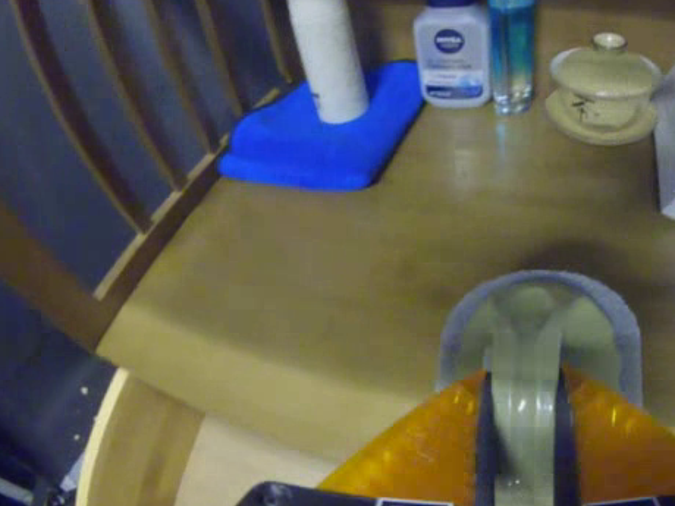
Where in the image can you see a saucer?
[621, 135]

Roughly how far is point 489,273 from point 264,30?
32.9 cm

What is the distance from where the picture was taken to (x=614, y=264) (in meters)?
0.226

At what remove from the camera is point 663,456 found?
78 mm

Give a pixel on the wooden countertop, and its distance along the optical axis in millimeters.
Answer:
[335, 285], 275 millimeters

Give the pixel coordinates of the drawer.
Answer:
(159, 474)

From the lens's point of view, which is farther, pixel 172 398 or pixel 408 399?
pixel 172 398

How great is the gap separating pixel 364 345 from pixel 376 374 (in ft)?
0.065

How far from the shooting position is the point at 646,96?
0.791 ft

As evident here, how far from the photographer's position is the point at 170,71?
0.314 metres

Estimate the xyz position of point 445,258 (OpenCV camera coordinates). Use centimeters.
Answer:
(6.1, 0.4, 26.4)

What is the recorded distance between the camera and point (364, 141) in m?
0.329

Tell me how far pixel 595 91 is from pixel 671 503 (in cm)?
27.9

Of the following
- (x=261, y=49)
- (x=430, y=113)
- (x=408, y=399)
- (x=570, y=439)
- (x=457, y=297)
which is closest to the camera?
(x=570, y=439)

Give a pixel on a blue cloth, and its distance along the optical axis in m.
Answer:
(322, 137), 0.338 m

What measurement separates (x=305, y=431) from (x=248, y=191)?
20.5 centimetres

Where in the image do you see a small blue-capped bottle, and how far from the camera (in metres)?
(451, 41), 0.304 metres

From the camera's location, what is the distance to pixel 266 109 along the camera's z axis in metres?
0.378

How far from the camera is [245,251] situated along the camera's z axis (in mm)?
313

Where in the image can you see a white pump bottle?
(325, 31)

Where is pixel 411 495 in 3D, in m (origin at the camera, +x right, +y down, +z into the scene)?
(0.009, 0.059, 0.088)

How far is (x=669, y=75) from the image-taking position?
271 mm
